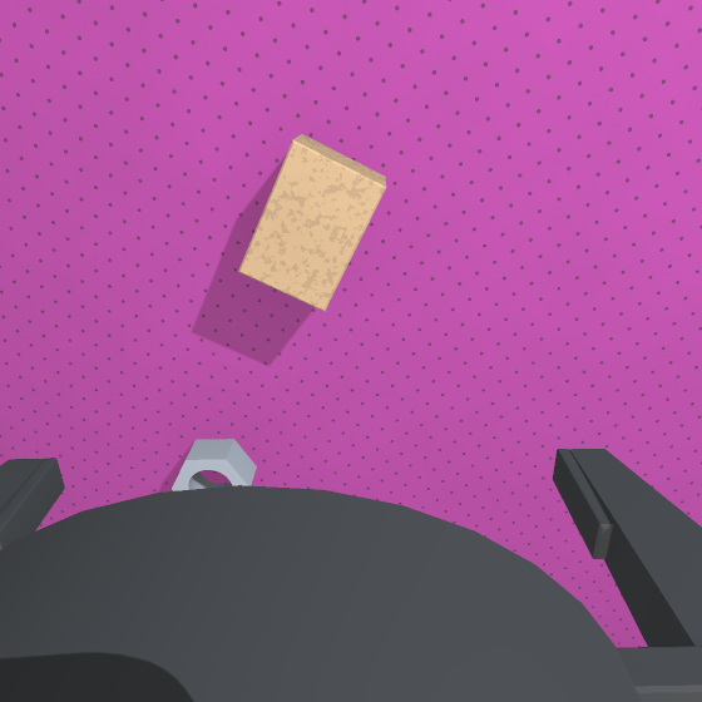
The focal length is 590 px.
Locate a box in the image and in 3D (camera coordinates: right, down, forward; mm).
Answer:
(312, 222), at (-16, -55, 249)

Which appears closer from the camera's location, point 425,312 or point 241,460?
point 425,312

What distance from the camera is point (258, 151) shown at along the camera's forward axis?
0.270 metres

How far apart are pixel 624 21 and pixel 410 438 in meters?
0.221

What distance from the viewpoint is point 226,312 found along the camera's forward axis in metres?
0.304

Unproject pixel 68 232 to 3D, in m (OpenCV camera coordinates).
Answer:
(-0.140, -0.058, 0.289)

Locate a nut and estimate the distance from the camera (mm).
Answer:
(216, 459), 318 mm

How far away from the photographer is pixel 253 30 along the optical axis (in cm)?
25.0

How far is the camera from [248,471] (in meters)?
0.332

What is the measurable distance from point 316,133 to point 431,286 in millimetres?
91

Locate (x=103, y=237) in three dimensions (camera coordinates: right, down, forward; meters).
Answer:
(-0.122, -0.056, 0.290)

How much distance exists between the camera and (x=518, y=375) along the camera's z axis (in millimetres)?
313

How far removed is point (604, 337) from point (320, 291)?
0.151 m

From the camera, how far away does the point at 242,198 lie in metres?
0.280

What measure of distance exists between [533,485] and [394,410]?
9.6 centimetres

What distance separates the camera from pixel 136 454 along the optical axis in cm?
34.3

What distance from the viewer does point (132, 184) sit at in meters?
0.279

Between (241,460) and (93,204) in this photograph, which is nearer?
(93,204)

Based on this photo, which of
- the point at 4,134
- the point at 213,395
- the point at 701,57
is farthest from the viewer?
the point at 213,395
